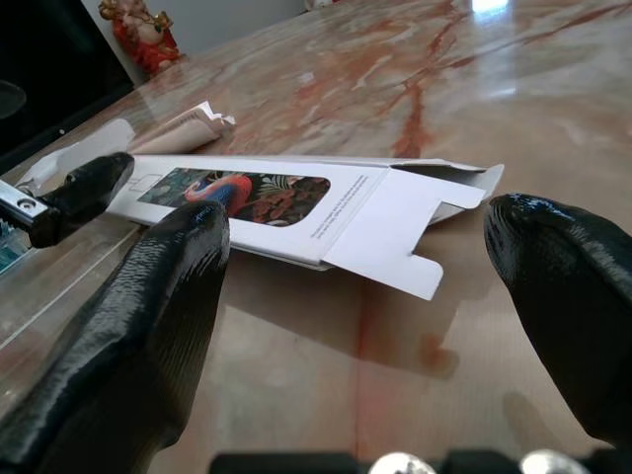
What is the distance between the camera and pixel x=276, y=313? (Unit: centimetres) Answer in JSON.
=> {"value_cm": 17.3}
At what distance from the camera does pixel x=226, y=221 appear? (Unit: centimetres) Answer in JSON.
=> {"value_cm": 10.1}
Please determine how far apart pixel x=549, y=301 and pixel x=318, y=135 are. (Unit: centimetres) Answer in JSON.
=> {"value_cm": 24.8}
